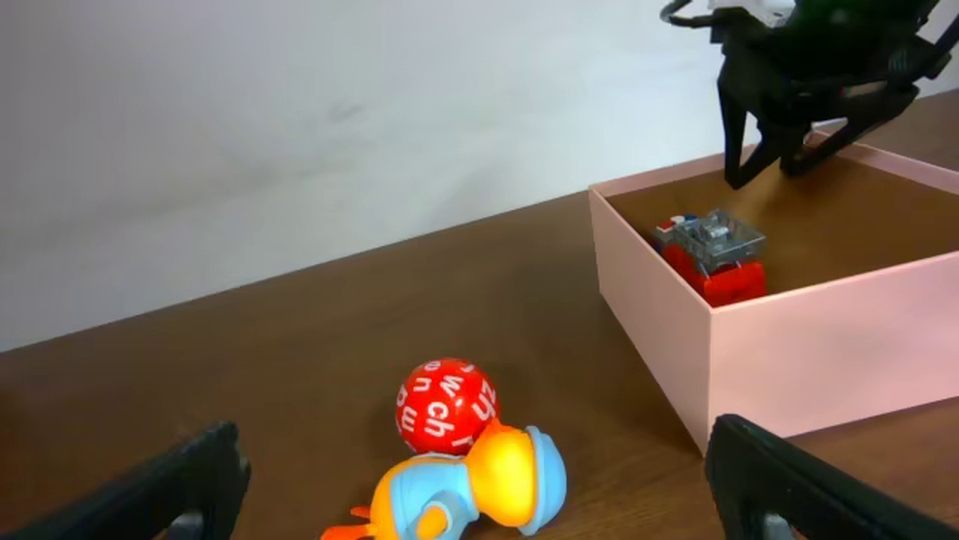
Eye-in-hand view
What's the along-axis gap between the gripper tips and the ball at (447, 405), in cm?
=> 15.3
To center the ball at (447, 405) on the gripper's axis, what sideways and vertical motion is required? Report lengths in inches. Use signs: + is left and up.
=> +0.8, -4.9
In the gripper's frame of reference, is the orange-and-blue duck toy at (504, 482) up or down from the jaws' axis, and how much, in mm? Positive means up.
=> -132
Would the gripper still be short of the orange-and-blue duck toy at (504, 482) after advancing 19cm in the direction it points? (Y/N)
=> N
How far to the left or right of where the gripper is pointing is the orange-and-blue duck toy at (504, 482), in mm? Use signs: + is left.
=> -12
